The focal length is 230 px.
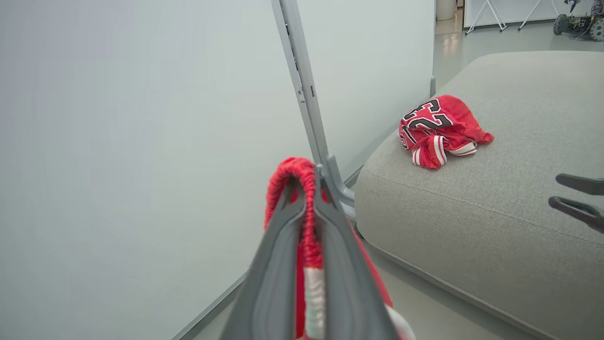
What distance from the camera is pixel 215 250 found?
61.9cm

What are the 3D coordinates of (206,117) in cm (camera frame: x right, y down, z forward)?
(-22.4, -10.3, 53.0)

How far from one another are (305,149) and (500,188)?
0.517 meters

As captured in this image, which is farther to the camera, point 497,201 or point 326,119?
point 326,119

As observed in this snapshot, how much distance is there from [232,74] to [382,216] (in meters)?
0.497

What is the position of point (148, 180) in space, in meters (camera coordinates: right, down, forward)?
(-0.324, 0.039, 0.473)

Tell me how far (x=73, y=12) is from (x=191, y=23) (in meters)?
0.192

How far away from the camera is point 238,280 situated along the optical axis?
69.3cm

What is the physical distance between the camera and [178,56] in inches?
18.18

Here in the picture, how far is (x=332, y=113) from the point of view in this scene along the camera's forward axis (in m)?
0.826

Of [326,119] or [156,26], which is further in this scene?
[326,119]

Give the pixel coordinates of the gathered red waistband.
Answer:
(309, 217)

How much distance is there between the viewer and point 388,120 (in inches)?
43.81

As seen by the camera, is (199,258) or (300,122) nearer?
(199,258)

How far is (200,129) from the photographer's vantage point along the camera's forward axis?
52.6 cm

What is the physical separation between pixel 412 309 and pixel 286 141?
57.0cm

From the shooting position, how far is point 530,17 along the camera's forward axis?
287.0 cm

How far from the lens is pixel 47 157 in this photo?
357 mm
